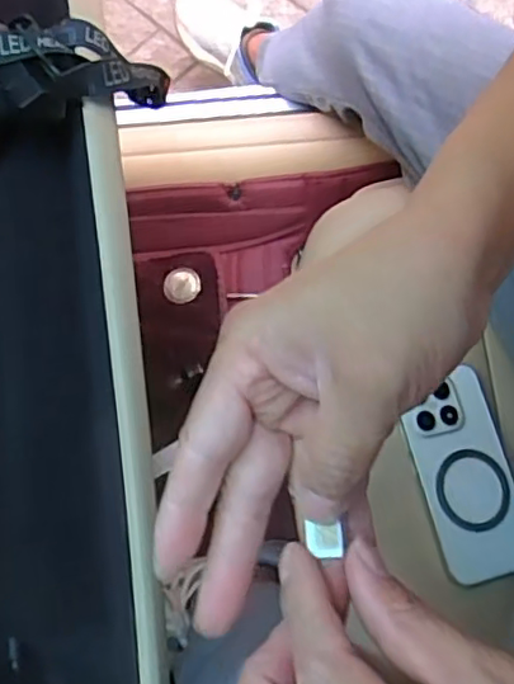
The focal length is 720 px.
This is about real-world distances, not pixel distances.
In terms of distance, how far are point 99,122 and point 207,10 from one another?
2.598 ft

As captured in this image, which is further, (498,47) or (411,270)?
(498,47)

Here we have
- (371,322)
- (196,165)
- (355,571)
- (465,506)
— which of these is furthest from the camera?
(196,165)

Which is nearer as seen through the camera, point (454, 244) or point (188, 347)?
point (454, 244)

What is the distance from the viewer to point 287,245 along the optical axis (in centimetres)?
81.5

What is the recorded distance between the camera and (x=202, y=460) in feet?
0.833

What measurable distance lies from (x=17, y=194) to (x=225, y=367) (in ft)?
0.719

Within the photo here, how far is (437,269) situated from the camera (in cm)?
23.9

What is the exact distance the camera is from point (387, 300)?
0.771 feet

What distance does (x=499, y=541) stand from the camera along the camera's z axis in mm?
544

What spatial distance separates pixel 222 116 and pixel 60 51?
1.393 ft

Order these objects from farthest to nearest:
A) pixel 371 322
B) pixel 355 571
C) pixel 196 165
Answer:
pixel 196 165, pixel 355 571, pixel 371 322

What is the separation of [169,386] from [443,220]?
1.845ft

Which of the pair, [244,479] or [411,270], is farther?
[244,479]

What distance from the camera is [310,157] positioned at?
2.531ft

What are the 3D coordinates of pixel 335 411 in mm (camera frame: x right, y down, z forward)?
(25, 22, 233)

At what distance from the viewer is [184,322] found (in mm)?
804

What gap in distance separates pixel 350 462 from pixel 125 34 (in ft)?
4.048

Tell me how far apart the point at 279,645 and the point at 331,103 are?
1.813 ft

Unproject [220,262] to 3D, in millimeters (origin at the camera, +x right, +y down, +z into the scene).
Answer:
(-42, -92, 821)

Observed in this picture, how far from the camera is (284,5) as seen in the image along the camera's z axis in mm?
1288

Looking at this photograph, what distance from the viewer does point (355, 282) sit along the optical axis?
0.239 meters

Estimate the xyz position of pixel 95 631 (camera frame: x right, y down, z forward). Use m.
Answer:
(-0.077, 0.136, 0.362)
